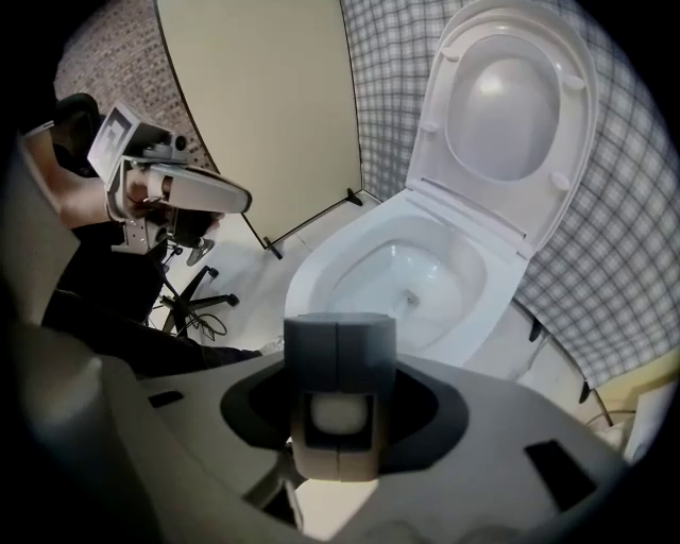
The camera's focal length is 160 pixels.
The estimated depth of pixel (338, 330) from the camera is 7.2 centimeters.
The camera sees pixel (415, 153) at a depth of 35.5 centimeters.
Of the pair pixel (238, 139) and pixel (442, 271), the one farther out is pixel (238, 139).
Looking through the camera, pixel (329, 130) is about 77.6 centimeters away.
The photo places pixel (252, 324) at a depth of 73.9 centimeters.
The estimated distance from pixel (238, 139) to pixel (415, 153) is 76.0 centimeters.
